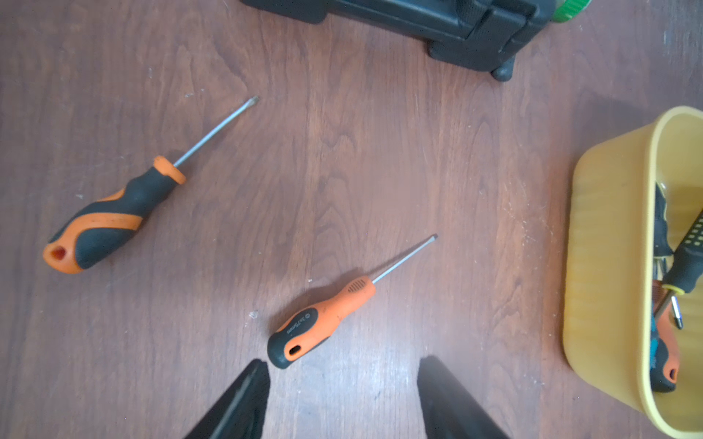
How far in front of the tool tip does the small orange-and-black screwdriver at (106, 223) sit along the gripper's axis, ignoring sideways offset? approximately 2.5in
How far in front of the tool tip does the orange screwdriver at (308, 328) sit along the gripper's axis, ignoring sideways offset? approximately 2.1in
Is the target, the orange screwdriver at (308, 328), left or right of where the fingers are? left
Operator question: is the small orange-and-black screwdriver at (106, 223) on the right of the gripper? no
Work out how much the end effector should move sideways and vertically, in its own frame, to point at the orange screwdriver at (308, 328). left 1.0in and down 1.6in
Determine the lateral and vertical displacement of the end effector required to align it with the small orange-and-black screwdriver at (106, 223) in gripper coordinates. left 5.3in and up 1.1in
